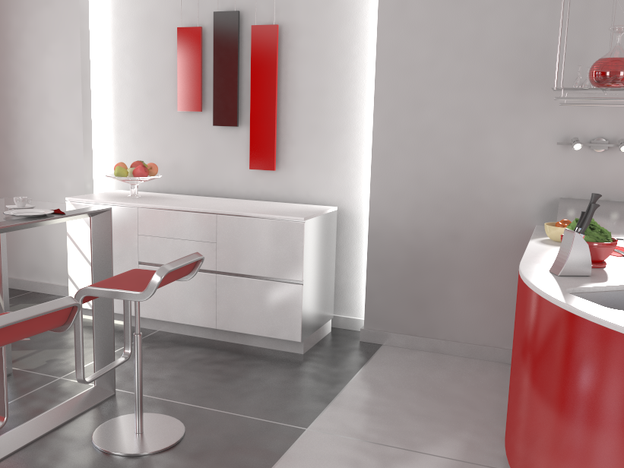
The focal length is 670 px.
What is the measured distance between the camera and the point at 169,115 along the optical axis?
16.7ft

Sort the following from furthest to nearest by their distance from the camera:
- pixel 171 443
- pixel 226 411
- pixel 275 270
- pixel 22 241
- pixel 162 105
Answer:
pixel 22 241 → pixel 162 105 → pixel 275 270 → pixel 226 411 → pixel 171 443

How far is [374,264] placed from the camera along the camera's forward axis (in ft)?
14.6

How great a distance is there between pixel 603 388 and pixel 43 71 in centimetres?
464

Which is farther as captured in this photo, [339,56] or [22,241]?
[22,241]

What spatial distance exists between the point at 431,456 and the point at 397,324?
4.90 ft

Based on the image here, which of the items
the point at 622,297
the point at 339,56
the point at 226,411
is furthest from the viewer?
the point at 339,56

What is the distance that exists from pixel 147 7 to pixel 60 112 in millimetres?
1051

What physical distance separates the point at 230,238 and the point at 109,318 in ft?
3.42

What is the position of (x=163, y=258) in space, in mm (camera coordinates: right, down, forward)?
(-988, 165, 4483)

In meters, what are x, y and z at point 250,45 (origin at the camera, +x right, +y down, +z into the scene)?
(-0.44, -1.34, 4.77)

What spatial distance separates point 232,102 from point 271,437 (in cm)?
256

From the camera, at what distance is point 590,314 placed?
215 centimetres

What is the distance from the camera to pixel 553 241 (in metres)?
3.50

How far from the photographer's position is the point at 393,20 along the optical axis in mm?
4173

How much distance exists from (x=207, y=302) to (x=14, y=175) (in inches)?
87.6

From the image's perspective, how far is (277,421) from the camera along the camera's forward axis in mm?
3308

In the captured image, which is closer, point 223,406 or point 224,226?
point 223,406

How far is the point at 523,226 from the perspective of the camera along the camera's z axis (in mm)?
4072

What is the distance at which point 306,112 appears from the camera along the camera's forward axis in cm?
469

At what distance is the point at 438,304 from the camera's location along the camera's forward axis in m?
4.33

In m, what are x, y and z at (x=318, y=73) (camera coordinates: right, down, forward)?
(0.04, -1.10, 4.62)

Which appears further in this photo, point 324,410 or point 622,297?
point 324,410
